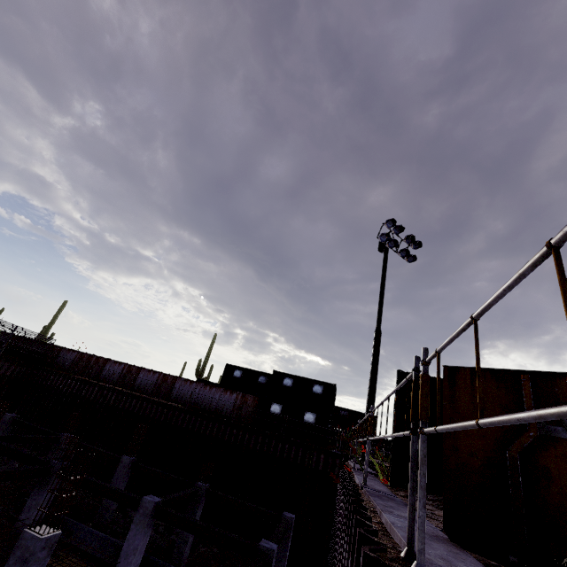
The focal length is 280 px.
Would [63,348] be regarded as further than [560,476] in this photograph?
Yes

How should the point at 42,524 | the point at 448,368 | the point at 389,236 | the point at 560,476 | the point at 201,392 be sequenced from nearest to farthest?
the point at 560,476, the point at 448,368, the point at 42,524, the point at 389,236, the point at 201,392

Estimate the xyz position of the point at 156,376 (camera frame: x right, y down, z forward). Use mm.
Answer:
(-11933, 8690, 26609)

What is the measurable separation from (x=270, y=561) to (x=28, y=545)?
23.6 ft

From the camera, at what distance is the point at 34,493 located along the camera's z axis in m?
12.1

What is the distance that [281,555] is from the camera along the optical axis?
13.6 m

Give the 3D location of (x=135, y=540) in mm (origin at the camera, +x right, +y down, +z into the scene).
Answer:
(-5565, 9709, 10695)

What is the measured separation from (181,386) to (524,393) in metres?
27.0

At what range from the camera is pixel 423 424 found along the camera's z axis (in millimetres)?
2062

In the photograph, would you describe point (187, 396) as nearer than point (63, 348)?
Yes

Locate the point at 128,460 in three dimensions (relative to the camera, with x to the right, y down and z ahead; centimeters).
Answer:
(-920, 1046, 1678)

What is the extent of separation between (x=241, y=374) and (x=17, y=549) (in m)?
23.8

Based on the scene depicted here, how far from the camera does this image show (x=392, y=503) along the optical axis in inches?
156

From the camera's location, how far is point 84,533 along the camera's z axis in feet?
42.1

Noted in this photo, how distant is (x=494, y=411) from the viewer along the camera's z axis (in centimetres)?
294

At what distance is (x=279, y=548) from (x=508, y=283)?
18014mm

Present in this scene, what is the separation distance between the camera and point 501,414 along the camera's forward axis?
9.48 ft

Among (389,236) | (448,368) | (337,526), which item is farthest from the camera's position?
(389,236)

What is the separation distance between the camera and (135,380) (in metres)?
26.7

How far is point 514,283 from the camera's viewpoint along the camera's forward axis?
112 centimetres

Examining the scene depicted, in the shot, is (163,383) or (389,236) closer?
(389,236)

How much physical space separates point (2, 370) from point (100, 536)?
1903 centimetres

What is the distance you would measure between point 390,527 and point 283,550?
15227 mm
